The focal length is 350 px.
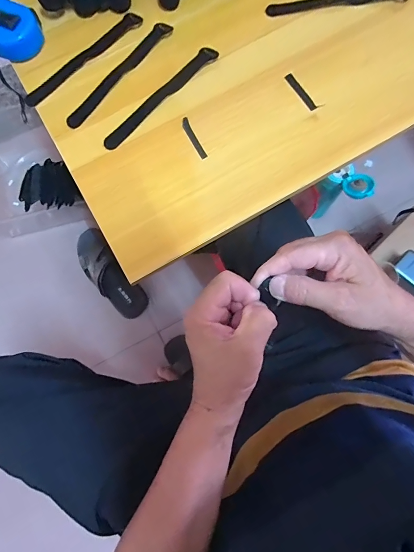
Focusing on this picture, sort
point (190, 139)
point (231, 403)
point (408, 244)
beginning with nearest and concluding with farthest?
1. point (231, 403)
2. point (190, 139)
3. point (408, 244)

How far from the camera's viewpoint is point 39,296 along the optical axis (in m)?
0.935

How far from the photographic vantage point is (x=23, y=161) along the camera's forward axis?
925 millimetres

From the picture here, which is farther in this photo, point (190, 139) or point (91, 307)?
point (91, 307)

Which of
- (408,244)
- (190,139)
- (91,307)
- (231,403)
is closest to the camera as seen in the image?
(231,403)

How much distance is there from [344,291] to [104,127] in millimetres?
363

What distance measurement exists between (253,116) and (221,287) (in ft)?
0.918

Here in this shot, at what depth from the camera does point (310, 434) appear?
0.336 meters

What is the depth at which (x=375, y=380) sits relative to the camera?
43.5 cm

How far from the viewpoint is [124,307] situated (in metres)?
0.902

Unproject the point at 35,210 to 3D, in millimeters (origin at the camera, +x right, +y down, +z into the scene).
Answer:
(-473, -181, 971)

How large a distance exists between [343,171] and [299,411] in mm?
566

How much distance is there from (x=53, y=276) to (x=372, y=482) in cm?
87.4

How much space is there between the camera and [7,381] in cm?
41.7

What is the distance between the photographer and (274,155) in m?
0.459

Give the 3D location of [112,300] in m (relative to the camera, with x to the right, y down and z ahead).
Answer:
(-0.240, 0.062, 0.900)

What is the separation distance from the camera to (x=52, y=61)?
0.485m

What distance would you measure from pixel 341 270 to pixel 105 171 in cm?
30.0

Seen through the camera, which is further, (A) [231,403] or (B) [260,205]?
(B) [260,205]

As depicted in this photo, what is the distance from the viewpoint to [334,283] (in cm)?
29.2

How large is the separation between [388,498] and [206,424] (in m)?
0.140

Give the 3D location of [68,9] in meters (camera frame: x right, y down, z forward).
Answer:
(-0.195, -0.375, 0.496)
